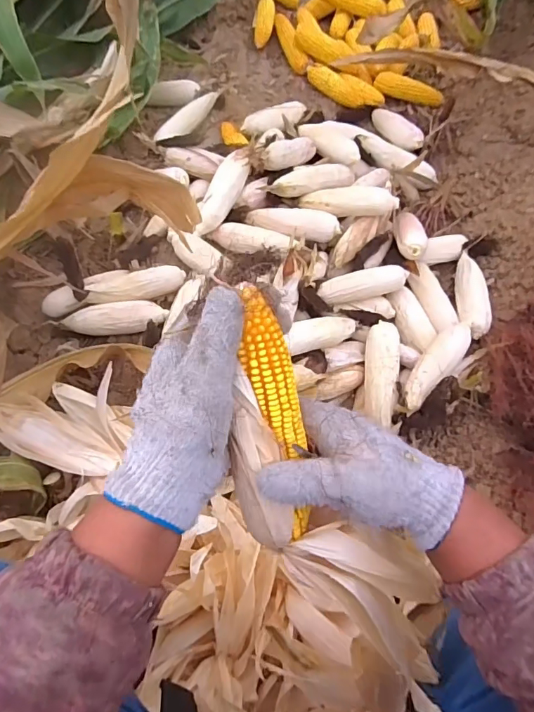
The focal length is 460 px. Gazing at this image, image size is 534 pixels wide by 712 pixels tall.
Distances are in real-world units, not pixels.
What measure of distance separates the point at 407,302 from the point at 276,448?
73.2 cm

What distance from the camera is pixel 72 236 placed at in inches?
38.87

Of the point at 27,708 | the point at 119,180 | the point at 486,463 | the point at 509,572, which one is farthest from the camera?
the point at 486,463

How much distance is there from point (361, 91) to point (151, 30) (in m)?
0.55

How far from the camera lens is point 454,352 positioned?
0.83 metres

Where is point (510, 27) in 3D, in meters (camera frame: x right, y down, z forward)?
(0.664, -0.896, 1.335)

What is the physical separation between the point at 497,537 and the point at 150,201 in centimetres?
61.0

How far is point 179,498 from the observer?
10.92 inches

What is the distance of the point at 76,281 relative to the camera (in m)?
0.90

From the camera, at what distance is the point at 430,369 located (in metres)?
0.83

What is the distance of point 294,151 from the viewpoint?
103.7cm

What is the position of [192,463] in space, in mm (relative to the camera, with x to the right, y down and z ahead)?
(-46, 67, 276)

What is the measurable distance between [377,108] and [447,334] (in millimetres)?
715

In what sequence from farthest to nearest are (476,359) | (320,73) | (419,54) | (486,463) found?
(320,73)
(419,54)
(476,359)
(486,463)

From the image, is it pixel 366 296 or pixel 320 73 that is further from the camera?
pixel 320 73

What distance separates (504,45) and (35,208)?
1.35 meters

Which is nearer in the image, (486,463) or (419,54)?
(486,463)

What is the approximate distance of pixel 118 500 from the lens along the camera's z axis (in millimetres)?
264

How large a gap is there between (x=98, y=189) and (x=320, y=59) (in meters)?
0.92

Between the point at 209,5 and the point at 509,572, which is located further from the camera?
the point at 209,5

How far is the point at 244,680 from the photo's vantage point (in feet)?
1.88

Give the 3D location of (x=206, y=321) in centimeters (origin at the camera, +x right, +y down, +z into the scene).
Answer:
(-3.7, -2.0, 27.5)

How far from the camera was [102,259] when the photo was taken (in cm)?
100.1
